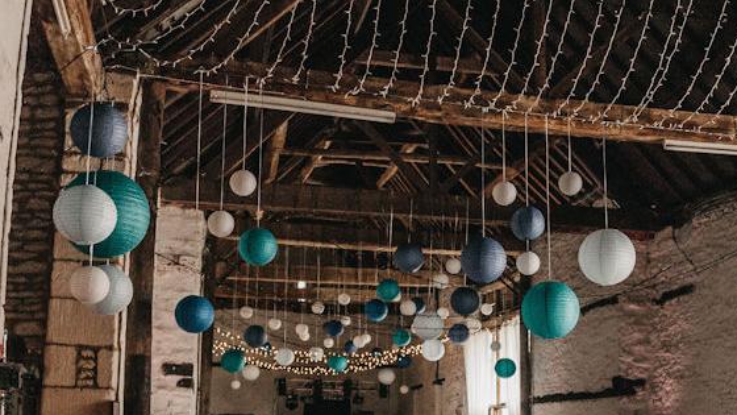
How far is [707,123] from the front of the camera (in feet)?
27.3

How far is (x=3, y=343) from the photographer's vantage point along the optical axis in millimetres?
3964

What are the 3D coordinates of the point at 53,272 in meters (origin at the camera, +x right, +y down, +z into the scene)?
(-2.15, 0.45, 6.90)

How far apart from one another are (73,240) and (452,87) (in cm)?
434

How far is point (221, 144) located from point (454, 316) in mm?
9025

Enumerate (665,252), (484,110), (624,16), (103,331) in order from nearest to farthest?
(103,331), (484,110), (624,16), (665,252)

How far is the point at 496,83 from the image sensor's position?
12268 millimetres

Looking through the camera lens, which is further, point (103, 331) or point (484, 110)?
point (484, 110)

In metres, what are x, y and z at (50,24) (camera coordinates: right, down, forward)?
(-1.77, -1.02, 5.72)

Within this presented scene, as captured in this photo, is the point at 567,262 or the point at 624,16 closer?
the point at 624,16

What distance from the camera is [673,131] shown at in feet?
27.5

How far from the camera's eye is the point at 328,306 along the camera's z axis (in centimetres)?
2374

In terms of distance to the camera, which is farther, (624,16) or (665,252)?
(665,252)

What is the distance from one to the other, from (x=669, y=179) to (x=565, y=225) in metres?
1.39

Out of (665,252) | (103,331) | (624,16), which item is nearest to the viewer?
(103,331)

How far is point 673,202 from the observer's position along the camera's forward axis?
11.7 meters

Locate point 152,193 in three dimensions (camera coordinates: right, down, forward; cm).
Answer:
(-162, -10, 755)

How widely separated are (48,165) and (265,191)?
3932 mm

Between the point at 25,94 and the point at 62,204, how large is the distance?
3223 mm

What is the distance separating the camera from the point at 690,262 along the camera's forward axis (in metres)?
11.3

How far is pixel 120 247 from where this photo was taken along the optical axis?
15.7 feet

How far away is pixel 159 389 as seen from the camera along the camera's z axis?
11.7 m

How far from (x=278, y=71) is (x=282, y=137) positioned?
4982 mm
